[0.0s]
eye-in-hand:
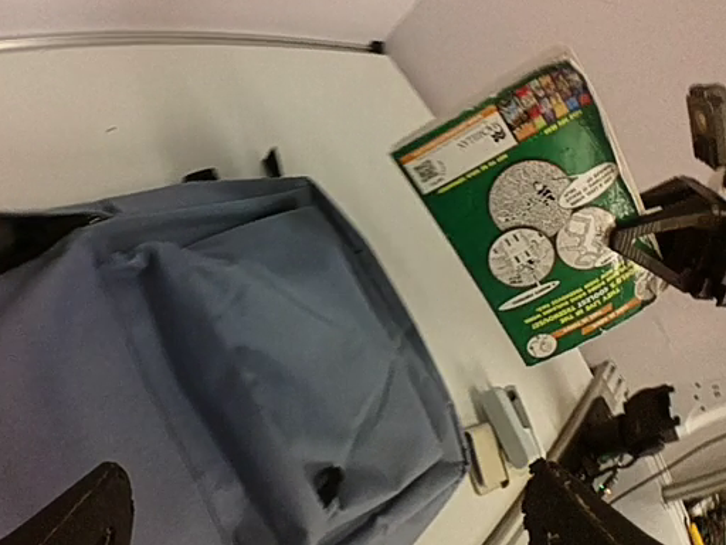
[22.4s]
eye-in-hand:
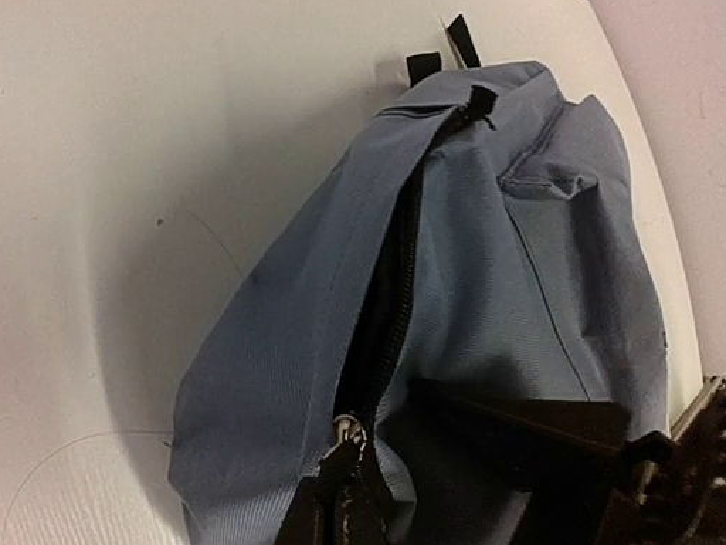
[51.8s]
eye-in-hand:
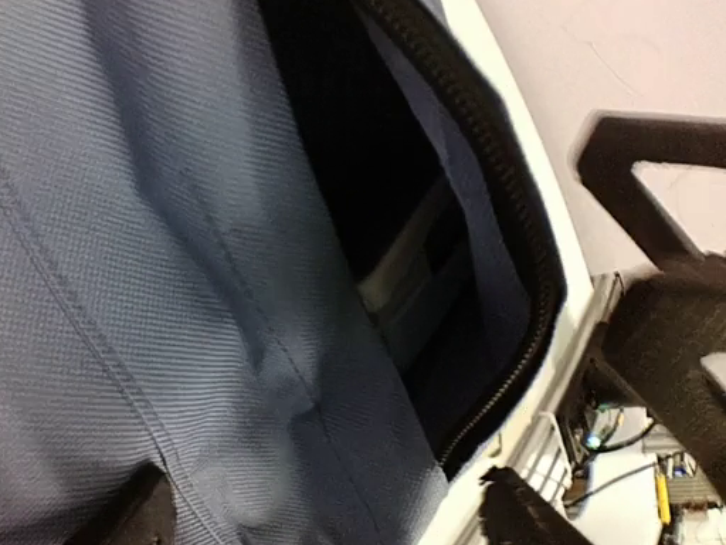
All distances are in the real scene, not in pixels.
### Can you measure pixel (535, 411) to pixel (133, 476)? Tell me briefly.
Looks like 16.7 in.

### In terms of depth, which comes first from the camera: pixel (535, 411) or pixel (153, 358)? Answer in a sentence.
It looks like pixel (153, 358) is nearer.

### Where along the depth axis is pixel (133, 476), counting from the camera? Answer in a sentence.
The depth is 3.2 in.

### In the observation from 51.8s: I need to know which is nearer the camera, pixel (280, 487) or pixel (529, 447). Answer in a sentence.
Pixel (280, 487) is closer to the camera.

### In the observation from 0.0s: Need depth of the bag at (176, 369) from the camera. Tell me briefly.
Roughly 10.8 in from the viewpoint.

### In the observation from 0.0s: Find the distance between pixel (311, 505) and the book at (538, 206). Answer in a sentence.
I get 9.0 in.

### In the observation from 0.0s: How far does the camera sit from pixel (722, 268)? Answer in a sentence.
I'd say 10.7 in.

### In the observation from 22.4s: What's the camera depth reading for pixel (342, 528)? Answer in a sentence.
I'd estimate 2.9 in.

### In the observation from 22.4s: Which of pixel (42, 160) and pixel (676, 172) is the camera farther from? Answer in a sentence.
Pixel (676, 172) is the farther one.

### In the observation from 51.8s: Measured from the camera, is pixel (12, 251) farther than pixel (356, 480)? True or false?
False.

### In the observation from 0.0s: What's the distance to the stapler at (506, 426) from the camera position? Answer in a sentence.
It's about 20.6 in away.

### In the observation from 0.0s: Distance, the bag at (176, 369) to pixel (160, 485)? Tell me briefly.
Roughly 2.8 in in a straight line.

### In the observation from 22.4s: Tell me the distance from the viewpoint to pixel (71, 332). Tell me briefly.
Maybe 8.3 in.

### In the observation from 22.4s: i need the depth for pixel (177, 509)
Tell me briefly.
About 8.7 in.

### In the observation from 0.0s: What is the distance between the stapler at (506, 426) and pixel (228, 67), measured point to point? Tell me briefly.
22.2 in

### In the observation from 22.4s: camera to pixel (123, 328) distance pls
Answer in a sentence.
The camera is 8.9 in from pixel (123, 328).

